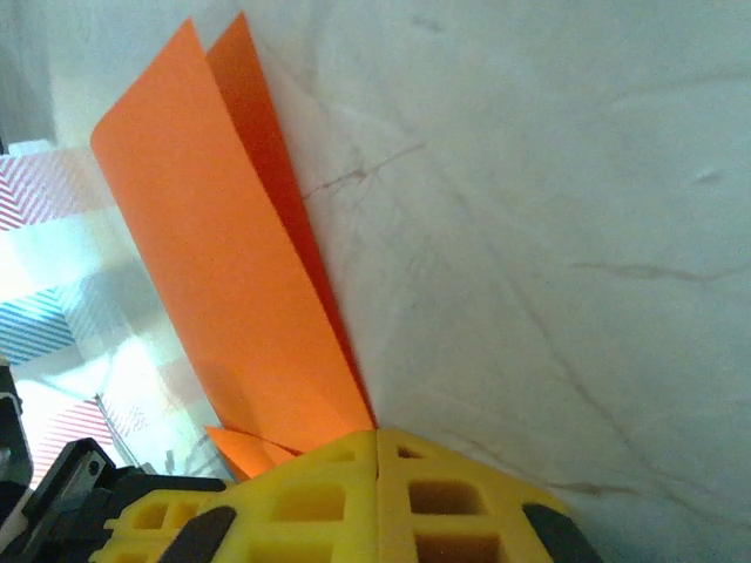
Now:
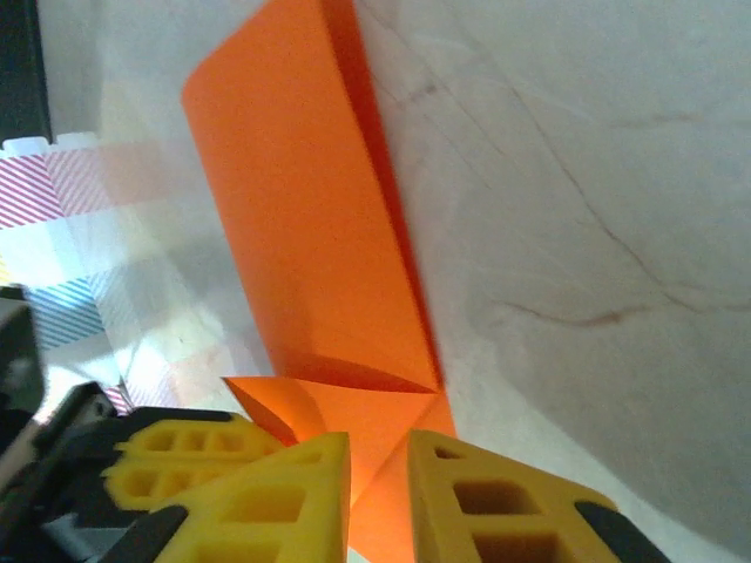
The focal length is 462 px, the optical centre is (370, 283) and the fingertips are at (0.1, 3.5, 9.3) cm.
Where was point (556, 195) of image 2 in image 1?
[516, 332]
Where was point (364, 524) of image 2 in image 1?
out of view
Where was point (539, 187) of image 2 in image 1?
[494, 317]
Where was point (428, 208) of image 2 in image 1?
[367, 309]
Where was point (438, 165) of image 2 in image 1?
[374, 264]
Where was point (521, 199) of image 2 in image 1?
[473, 327]
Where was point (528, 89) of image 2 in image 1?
[478, 198]
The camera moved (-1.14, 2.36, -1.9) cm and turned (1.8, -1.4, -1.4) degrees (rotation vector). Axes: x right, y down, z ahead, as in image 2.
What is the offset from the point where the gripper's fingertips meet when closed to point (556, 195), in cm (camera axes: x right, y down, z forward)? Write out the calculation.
Same point in image 1: (516, 332)
Lens distortion: small
Without the rotation = (516, 332) rotated by (-1.8, 1.4, 1.4) degrees = (528, 351)
Parallax in y = 351 - 195 = 156 px
Pixels from centre = 351 - 283 = 68 px
Depth = (focal length · move down - pixels from centre · move ahead) / parallax = (462 · 2.36 - 68 · (-1.9)) / 156 = (1090.32 - (-129.2)) / 156 = 1219.52 / 156 = 7.8 cm
Right of the camera = (x - centre x) · depth / focal length = (556 - 370) · 7.8 / 462 = 3.1 cm
Down from the camera = (y - centre y) · depth / focal length = (195 - 283) · 7.8 / 462 = -1.5 cm
Offset = (right, down, depth) - fingertips = (3.1, -1.5, 7.8) - (0.1, 3.5, 9.3) = (3.0, -5.0, -1.5) cm
Between the fingers? no
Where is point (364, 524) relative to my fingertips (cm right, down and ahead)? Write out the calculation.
Same point in image 1: out of view, so can't triangulate
Estimated depth ≈ 17.3 cm
Right of the camera = (x - centre x) · depth / focal length = (364 - 370) · 17.3 / 462 = -0.2 cm
Down from the camera = (y - centre y) · depth / focal length = (524 - 283) · 17.3 / 462 = 9.0 cm
Offset = (right, down, depth) - fingertips = (-0.2, 9.0, 17.3) - (0.1, 3.5, 9.3) = (-0.3, 5.5, 8.0) cm
Between the fingers? no
